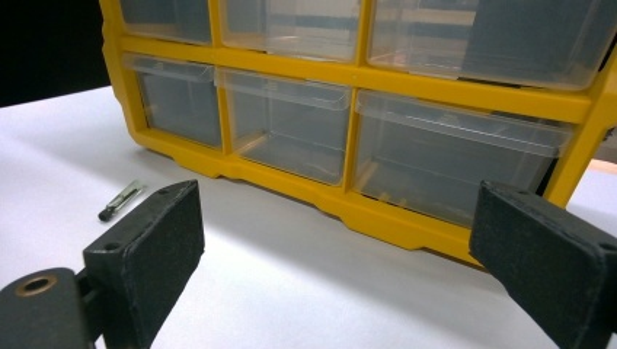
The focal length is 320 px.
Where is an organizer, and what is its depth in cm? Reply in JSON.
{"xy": [294, 99], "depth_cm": 22.2}
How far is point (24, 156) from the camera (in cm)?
33.7
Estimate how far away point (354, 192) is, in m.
0.25
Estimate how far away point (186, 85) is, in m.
0.29
